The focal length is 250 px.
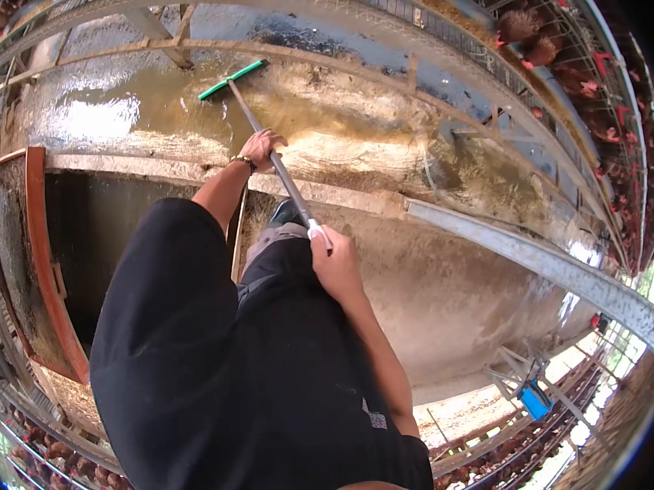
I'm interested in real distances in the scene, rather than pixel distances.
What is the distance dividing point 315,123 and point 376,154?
372 millimetres

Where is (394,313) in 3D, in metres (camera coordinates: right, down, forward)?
(0.469, 0.469, 1.658)

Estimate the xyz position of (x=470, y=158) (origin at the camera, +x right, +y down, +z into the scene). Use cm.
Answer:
(99.1, -56.9, 143.6)

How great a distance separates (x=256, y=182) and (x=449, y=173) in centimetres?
117.5

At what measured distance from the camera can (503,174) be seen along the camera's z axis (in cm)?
160.3

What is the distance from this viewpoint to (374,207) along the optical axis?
3.792ft

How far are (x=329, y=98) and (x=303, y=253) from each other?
105.3 cm

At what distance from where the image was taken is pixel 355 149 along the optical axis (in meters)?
1.270

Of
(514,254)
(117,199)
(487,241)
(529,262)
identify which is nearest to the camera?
(529,262)

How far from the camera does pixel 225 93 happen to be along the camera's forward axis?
39.73 inches

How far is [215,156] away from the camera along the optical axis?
3.629 feet

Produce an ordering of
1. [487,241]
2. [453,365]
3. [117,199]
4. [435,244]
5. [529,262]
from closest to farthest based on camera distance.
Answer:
1. [529,262]
2. [487,241]
3. [117,199]
4. [435,244]
5. [453,365]

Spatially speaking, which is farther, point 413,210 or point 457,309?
point 457,309

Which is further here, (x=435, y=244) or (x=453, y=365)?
(x=453, y=365)

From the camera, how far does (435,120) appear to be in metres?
1.297

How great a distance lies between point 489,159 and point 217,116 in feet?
5.996

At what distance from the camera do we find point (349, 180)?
1.289 metres

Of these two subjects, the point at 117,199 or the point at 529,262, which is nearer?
the point at 529,262

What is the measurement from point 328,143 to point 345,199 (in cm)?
35.7

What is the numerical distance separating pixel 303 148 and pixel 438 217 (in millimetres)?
743

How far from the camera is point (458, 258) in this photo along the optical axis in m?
1.624

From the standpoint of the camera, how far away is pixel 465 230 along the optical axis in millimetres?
792

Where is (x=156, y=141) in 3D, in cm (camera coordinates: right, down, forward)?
(-87.4, -53.9, 100.2)
